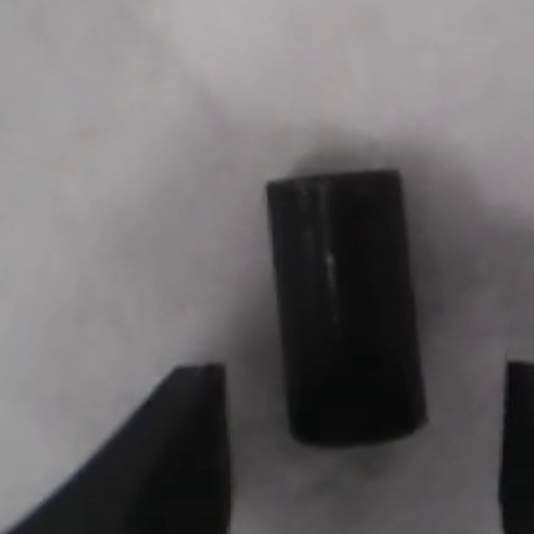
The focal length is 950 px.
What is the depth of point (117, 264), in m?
0.124
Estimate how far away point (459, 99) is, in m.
0.129
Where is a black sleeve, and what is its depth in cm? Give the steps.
Pixel: (345, 306)
Opposite edges: (333, 172), (360, 444)
Apparent size = sqrt((360 - 333)^2 + (444 - 172)^2) = 273 px
Real size: about 3.2 cm
Distance from the camera = focal length * real size / apparent size = 950 * 3.2 / 273 = 11.1 cm
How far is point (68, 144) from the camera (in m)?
0.123
